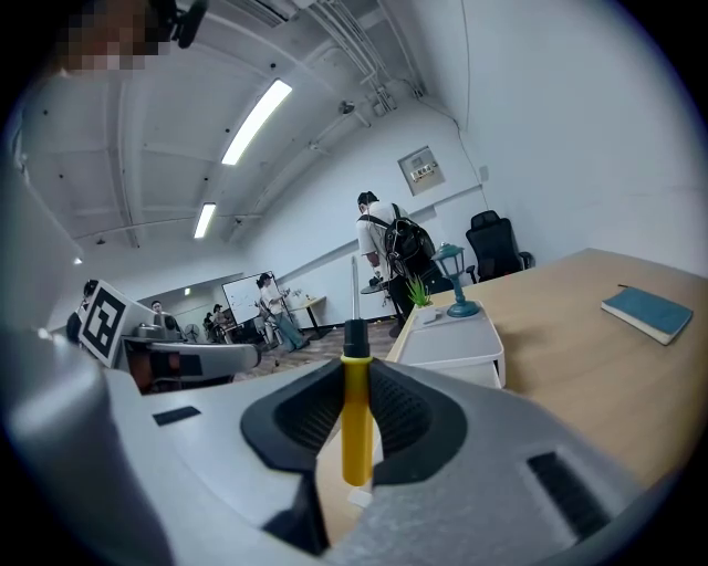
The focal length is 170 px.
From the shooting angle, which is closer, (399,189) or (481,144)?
(481,144)

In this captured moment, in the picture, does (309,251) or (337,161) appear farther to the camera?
(309,251)

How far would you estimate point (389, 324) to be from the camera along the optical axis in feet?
8.42

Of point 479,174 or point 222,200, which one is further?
point 222,200

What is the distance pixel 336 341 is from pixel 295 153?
123.30 inches

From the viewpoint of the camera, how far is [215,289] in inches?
178.22

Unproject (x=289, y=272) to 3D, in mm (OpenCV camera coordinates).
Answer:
(-1466, -107, 3570)

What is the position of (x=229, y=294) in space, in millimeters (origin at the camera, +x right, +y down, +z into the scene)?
(-2588, 359, 2957)

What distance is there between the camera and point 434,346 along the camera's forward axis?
0.31 m

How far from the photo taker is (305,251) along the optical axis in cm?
318.2

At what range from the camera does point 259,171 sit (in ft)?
8.14

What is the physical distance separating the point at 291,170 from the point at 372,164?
151.4 centimetres

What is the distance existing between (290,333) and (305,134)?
10.933 feet

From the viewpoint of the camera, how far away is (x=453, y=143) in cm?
153.4

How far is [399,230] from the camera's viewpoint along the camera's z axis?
1.11 meters

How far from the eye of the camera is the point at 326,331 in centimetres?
333.7

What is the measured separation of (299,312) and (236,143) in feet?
11.24

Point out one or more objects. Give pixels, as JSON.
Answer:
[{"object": "screwdriver", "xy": [355, 420]}]
